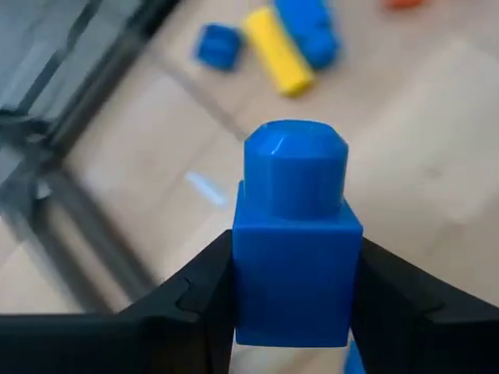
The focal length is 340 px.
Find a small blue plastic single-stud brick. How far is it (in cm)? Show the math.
Position in the image: (295, 228)
Opposite edges: (233, 233), (361, 233)
Apparent span = 361 - 233 = 128 px
Actual span: about 3.0 cm
Depth = focal length * actual span / apparent span = 340 * 3.0 / 128 = 8.0 cm
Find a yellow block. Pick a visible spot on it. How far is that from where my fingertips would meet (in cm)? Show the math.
Where the fingertips would meet: pixel (284, 249), depth: about 11.0 cm
Yellow block: pixel (284, 61), depth: about 26.1 cm
Forward = object depth - fingertip depth = 26.1 - 11.0 = 15.1 cm
Right of the fingertips: about 1.4 cm
Down from the fingertips: about -11.9 cm
Distance = sqrt(forward^2 + right^2 + down^2) = sqrt(15.1^2 + 1.4^2 + (-11.9)^2) = 19.3 cm
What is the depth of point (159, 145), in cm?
31.2
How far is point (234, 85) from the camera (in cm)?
29.1
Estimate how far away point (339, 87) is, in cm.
26.1
